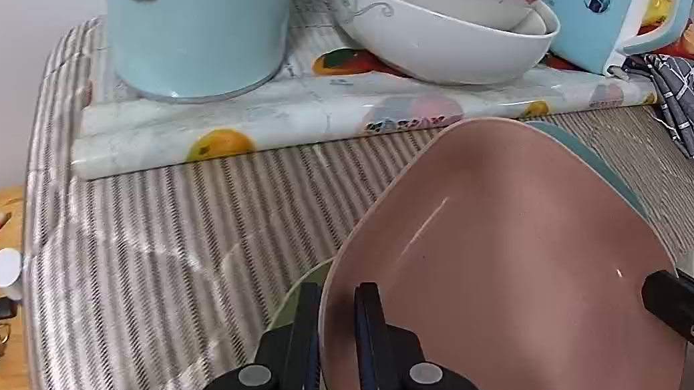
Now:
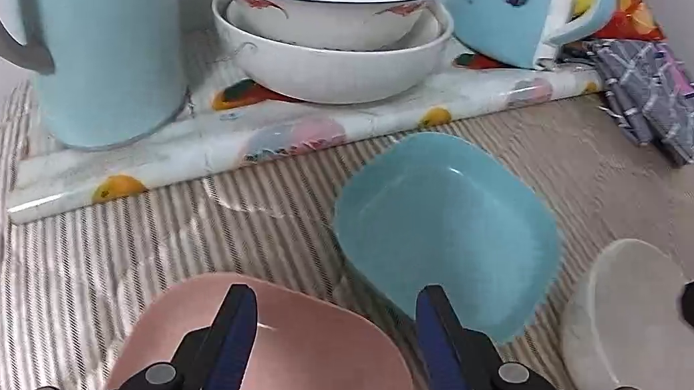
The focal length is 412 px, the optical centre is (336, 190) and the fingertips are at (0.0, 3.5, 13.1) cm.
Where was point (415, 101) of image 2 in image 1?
[518, 90]
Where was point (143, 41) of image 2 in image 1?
out of view
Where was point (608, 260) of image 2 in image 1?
out of view
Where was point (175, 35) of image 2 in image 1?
out of view
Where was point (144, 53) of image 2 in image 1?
out of view
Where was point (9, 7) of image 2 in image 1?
out of view
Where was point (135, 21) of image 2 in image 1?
out of view
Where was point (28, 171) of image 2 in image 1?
[95, 119]
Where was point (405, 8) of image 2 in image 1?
out of view
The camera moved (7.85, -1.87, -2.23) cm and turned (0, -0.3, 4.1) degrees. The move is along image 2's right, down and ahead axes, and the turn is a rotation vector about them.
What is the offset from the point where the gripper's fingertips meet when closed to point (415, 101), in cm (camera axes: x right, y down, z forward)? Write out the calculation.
Match in image 1: (518, 90)
Lens distortion: too large to triangulate
Estimated depth ≈ 32.4 cm
Right of the camera ≈ 6.5 cm
Down from the camera ≈ -7.3 cm
Offset = (right, down, depth) - fingertips = (6.5, -7.3, 32.4) - (0.0, 3.5, 13.1) = (6.5, -10.8, 19.3) cm
Between the fingers? no
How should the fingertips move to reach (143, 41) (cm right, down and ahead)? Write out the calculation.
Match in image 1: out of view, so can't triangulate
Estimated depth ≈ 23.7 cm
Right of the camera ≈ -12.7 cm
Down from the camera ≈ -9.9 cm
Offset = (right, down, depth) - fingertips = (-12.7, -9.9, 23.7) - (0.0, 3.5, 13.1) = (-12.7, -13.4, 10.6) cm
Between the fingers? no
